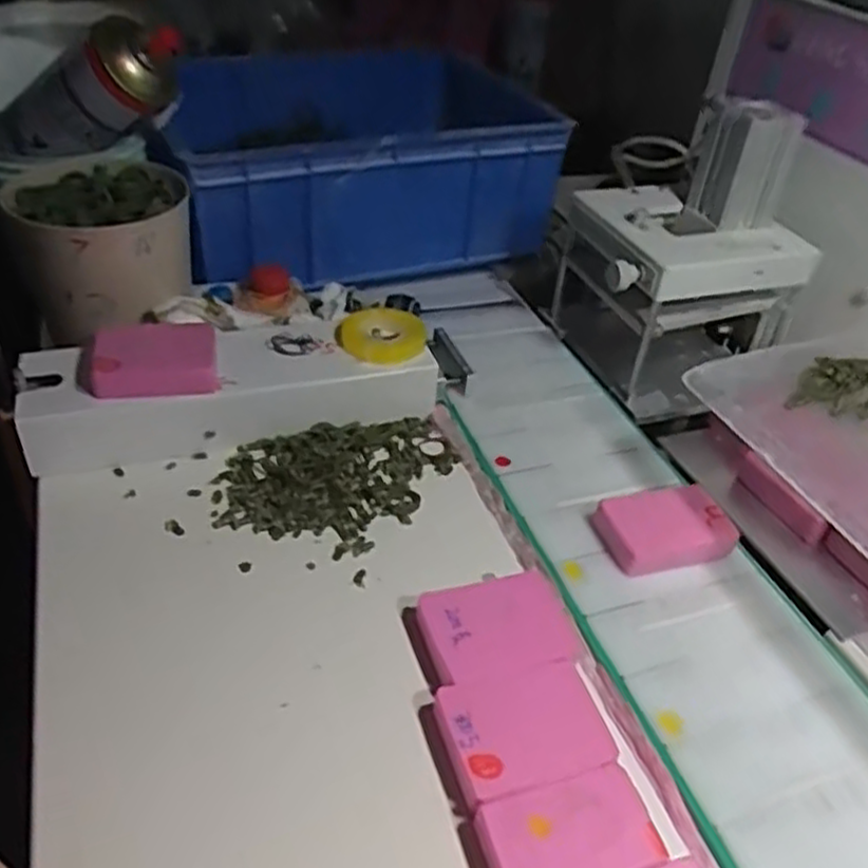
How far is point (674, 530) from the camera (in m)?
0.44
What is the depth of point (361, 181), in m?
0.67
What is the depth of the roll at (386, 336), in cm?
54.1
